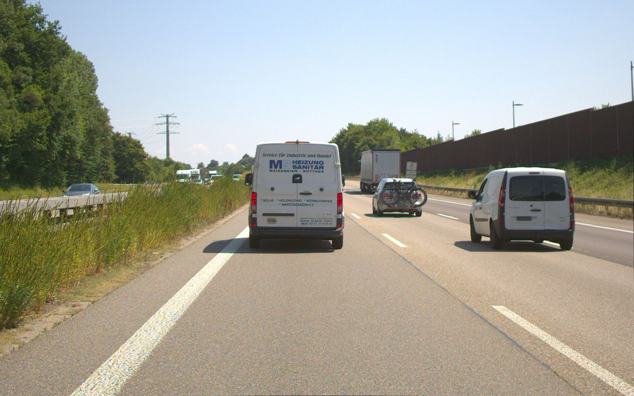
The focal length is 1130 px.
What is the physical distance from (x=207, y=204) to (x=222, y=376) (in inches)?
1022

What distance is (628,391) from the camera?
8270 mm

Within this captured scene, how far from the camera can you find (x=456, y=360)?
952cm

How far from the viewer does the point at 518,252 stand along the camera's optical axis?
2373 centimetres

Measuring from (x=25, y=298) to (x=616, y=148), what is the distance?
66.0 m

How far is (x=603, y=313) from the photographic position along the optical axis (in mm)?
13116

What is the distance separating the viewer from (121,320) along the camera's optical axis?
39.1ft

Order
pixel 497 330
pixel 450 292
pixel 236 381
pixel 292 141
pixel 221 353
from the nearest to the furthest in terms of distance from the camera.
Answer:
pixel 236 381, pixel 221 353, pixel 497 330, pixel 450 292, pixel 292 141

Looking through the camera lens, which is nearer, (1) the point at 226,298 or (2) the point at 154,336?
(2) the point at 154,336

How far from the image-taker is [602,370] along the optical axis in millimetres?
9118

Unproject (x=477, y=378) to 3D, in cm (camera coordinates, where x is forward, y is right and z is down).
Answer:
(870, 125, 141)

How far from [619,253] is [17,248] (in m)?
15.1

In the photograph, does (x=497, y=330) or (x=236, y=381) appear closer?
(x=236, y=381)

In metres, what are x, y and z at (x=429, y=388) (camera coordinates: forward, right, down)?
(8.29, 0.84, 1.42)

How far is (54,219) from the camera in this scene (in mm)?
13372

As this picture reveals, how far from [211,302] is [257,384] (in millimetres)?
5463

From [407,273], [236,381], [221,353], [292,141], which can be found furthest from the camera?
[292,141]

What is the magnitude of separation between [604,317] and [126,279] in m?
7.49

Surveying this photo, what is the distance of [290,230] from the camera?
72.8 ft

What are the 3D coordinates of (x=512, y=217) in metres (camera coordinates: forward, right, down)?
(23.59, 4.12, 0.49)

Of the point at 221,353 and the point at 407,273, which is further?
the point at 407,273

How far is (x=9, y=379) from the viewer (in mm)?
8417

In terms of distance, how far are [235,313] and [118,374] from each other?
3.99 meters
